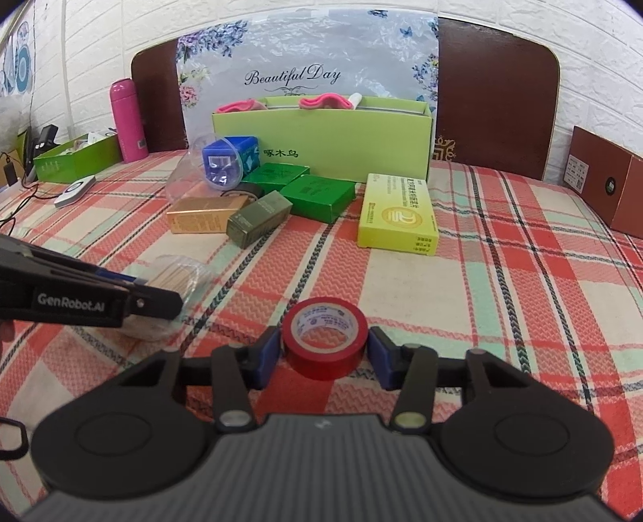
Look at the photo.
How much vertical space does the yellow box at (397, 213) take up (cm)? 2.1 centimetres.
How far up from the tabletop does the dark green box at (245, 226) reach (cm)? 2.6 centimetres.
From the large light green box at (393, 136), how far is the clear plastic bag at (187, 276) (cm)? 25.2 centimetres.
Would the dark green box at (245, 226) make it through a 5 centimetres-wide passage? Yes.
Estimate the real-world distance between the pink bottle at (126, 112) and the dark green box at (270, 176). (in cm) 46.0 centimetres.
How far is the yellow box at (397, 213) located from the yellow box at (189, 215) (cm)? 19.4 centimetres.
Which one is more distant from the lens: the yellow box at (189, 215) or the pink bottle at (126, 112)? The pink bottle.
